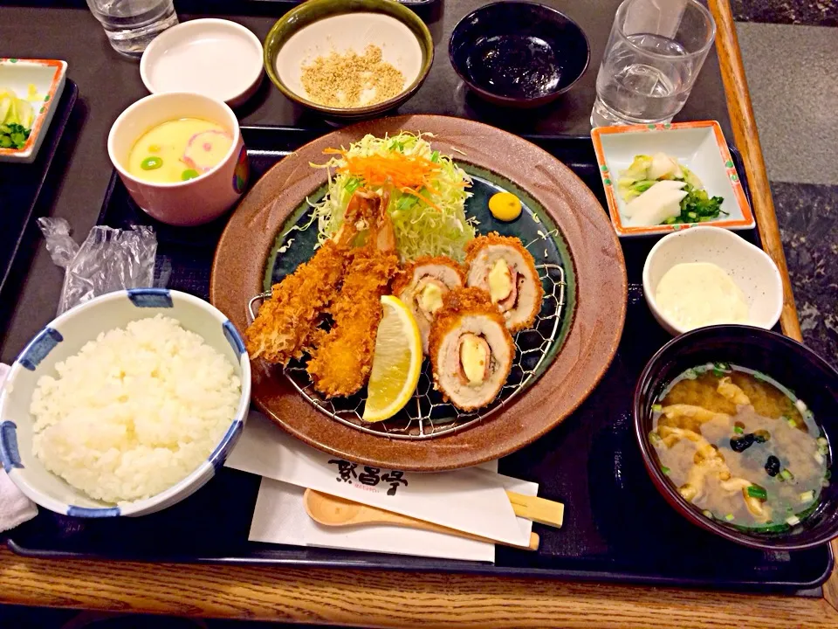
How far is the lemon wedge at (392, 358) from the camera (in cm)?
41.8
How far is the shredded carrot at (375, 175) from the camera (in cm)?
47.5
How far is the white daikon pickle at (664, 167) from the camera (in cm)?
49.1
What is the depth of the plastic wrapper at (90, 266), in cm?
46.9
